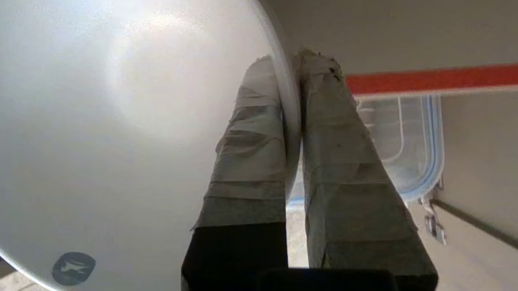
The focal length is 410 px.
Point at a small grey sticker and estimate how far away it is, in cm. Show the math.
Pixel: (73, 267)
Edge pixels: (58, 258), (87, 278)
Size in the image = √((87 − 58)² + (278 − 258)²) = 35 px
Actual size ≈ 1.2 cm
Distance = focal length × actual size ÷ size in the image = 410 × 1.2 ÷ 35 = 14.1 cm
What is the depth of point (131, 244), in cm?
14.4
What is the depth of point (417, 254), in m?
0.067
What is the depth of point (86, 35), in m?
0.153
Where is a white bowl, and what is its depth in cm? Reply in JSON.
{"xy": [98, 30], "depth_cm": 15.4}
